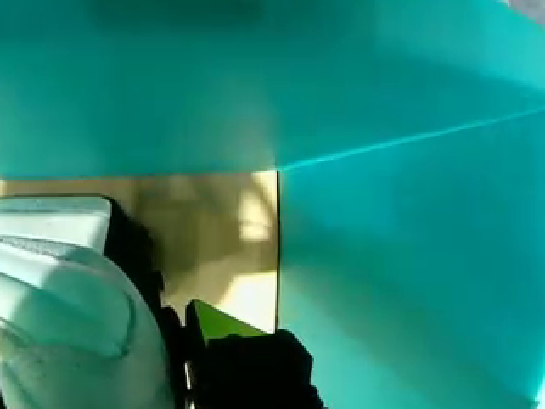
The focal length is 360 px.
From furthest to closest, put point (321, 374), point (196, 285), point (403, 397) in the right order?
point (196, 285) → point (321, 374) → point (403, 397)

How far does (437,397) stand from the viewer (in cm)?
7.4

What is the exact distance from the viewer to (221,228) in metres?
0.16

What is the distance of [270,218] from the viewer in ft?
0.54

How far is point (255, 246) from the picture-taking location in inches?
6.45

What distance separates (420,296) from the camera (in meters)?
0.09

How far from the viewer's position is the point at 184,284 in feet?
0.50

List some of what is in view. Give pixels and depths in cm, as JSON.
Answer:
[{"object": "brown cardboard liner", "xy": [224, 216], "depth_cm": 15.7}]

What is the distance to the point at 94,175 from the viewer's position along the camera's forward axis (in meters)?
0.13

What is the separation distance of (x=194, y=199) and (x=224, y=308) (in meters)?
0.05

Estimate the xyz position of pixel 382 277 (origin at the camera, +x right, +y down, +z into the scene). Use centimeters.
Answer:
(3.3, 2.1, 10.0)

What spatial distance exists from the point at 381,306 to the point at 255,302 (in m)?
0.08

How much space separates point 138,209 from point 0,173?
0.06 m

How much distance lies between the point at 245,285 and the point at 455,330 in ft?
0.35

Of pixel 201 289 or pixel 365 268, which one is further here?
pixel 201 289

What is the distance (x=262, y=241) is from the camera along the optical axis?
0.17 m

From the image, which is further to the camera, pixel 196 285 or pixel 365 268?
pixel 196 285

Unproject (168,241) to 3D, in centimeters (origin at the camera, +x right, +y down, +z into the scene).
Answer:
(-4.4, 1.6, 14.9)
